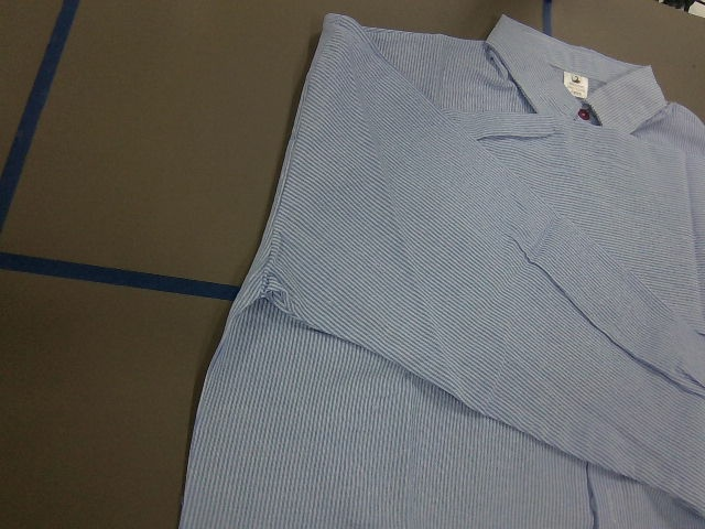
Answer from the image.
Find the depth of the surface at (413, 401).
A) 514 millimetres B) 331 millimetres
B
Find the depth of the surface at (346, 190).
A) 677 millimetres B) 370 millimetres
B
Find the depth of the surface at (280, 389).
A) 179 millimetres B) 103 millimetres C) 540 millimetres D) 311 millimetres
D
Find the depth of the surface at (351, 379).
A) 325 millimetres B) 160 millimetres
A
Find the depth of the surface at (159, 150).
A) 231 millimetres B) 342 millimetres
B
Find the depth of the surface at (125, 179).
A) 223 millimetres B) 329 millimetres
B
